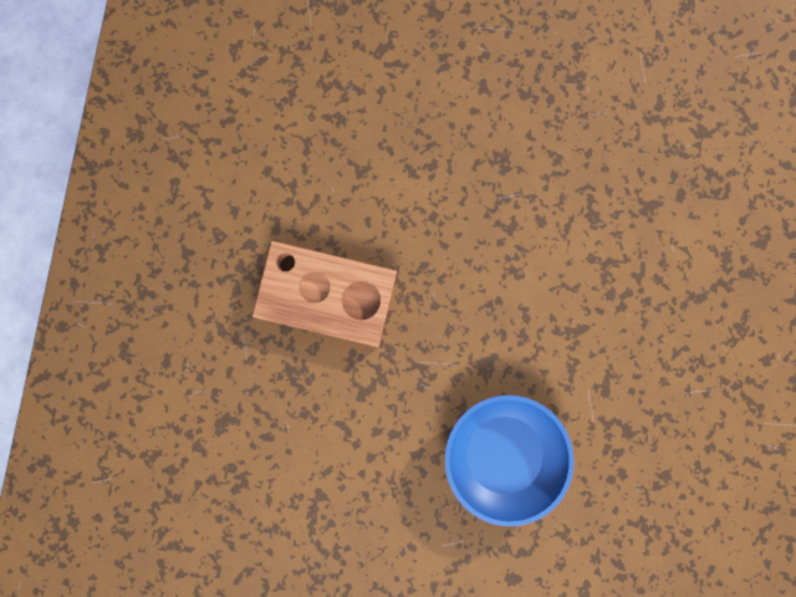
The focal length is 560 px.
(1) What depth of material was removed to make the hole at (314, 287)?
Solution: 0.6 cm.
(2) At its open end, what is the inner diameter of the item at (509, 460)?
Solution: 9.0 cm.
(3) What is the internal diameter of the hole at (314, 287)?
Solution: 2.5 cm.
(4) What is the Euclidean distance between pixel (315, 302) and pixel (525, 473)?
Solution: 21.3 cm.
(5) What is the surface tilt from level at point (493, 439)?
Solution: 0°.
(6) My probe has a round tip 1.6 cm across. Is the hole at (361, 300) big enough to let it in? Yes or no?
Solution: Yes.
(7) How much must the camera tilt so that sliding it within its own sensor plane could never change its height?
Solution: 3°.
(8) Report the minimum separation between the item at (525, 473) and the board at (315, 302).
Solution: 8.2 cm.
